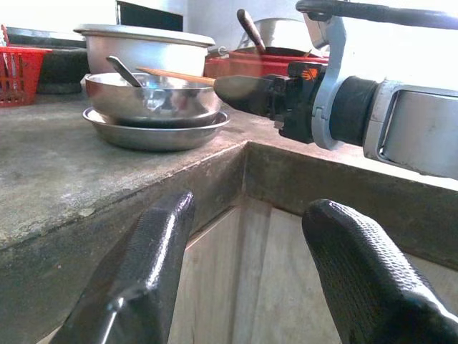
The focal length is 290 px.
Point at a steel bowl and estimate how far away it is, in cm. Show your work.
Pixel: (167, 102)
Edges: (89, 97), (221, 103)
Span in the image = √((221 - 89)² + (103 - 97)²) = 132 px
Actual span ≈ 13.4 cm
Distance from the camera = focal length × actual span / span in the image = 290 × 13.4 / 132 = 29.4 cm
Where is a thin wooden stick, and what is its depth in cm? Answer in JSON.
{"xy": [209, 82], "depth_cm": 31.3}
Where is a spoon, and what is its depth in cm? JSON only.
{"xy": [118, 66], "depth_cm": 27.2}
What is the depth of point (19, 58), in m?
0.421
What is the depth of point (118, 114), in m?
0.276
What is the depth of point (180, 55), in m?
0.477
